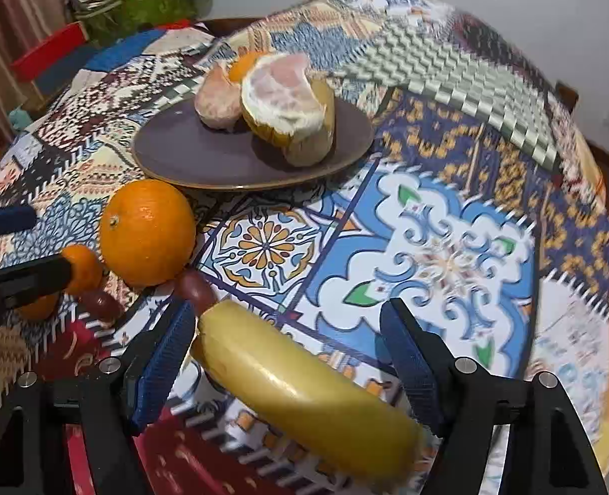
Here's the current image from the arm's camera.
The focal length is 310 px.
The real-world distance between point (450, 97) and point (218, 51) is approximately 0.287m.
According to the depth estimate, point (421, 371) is 0.078m from the camera.
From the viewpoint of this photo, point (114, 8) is 0.909m away.
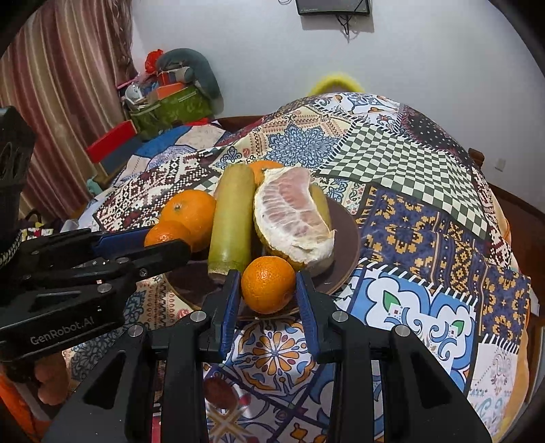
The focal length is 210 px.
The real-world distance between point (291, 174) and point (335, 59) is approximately 1.194m.
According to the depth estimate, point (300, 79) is 1.075m from the camera.
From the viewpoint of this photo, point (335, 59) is 0.877m away.
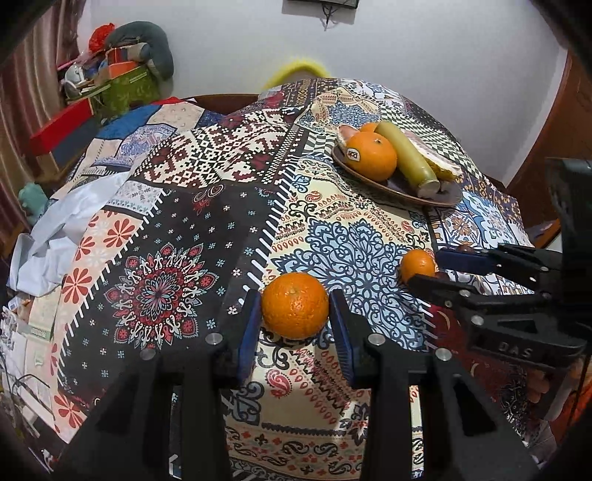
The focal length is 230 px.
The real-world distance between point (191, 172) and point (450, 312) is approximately 0.304m.
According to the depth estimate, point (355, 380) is 0.063m from the camera.
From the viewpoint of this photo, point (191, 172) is 0.240m away.
